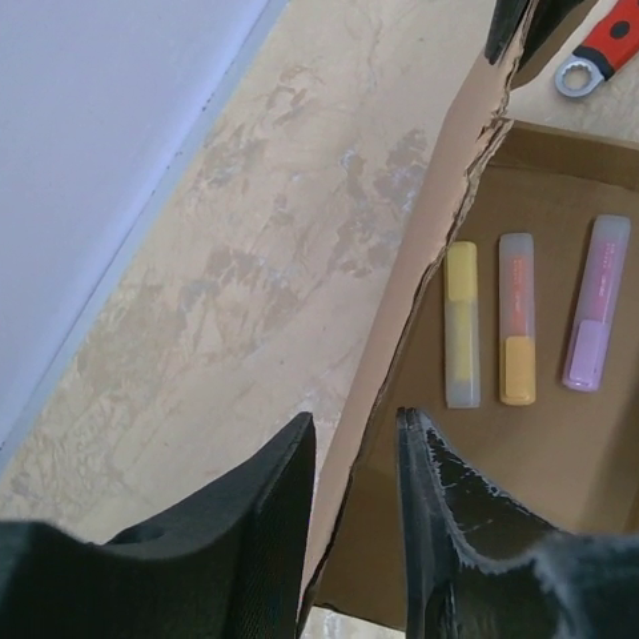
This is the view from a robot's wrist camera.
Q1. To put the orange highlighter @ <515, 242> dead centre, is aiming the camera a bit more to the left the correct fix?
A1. No

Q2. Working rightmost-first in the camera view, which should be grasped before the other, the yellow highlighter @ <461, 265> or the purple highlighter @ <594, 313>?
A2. The purple highlighter

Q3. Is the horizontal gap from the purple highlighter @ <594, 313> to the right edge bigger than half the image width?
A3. No

